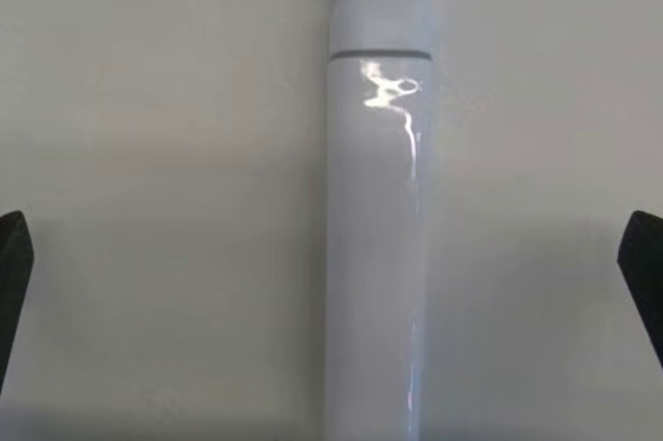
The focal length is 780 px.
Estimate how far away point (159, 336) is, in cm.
13.7
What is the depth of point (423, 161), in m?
0.12
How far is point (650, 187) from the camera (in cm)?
13.9
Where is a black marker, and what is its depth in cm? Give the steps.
Pixel: (375, 311)
Edge pixels: (325, 253), (427, 254)
Size in pixels = √((427 − 325)² + (254 − 253)²) = 102 px
Physical size ≈ 1.7 cm
Depth = focal length × physical size / size in pixels = 780 × 1.7 / 102 = 13.0 cm
